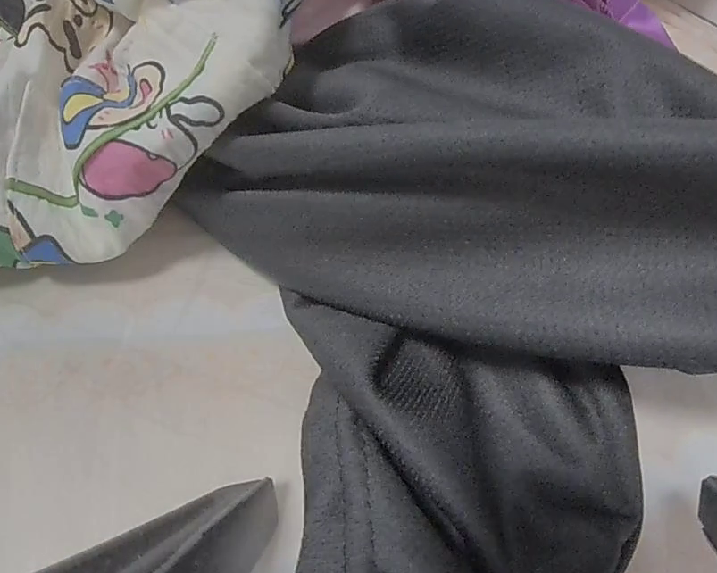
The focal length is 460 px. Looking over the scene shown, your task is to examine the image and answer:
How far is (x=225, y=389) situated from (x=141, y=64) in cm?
8.8

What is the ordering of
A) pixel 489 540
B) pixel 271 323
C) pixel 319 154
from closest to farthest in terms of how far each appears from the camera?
pixel 489 540 → pixel 319 154 → pixel 271 323

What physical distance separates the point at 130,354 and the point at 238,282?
0.126ft

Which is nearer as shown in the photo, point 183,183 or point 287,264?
point 287,264

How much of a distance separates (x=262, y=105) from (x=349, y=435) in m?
0.090

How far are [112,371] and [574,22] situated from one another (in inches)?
5.94

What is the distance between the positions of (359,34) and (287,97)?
3.1 cm

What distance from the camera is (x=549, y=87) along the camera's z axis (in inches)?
3.93

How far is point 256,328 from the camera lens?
0.136 meters

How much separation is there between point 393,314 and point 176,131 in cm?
7.3

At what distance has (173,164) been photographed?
12.4cm

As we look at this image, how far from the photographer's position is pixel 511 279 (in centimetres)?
9.4

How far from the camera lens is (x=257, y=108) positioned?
12.7cm

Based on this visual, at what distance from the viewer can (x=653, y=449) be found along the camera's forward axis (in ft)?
0.356

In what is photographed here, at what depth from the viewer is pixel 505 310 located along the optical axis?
93 millimetres

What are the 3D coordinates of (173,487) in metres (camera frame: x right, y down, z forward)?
(-0.044, 0.046, 0.104)

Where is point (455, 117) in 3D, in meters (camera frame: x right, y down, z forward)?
(0.022, -0.040, 0.104)

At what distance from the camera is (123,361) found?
126mm

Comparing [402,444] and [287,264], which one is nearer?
[402,444]

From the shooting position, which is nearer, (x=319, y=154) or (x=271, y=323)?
(x=319, y=154)

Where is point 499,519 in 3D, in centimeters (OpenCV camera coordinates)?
(2.8, 5.0, 8.9)

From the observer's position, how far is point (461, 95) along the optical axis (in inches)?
4.30

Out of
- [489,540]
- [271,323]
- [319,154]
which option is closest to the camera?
[489,540]
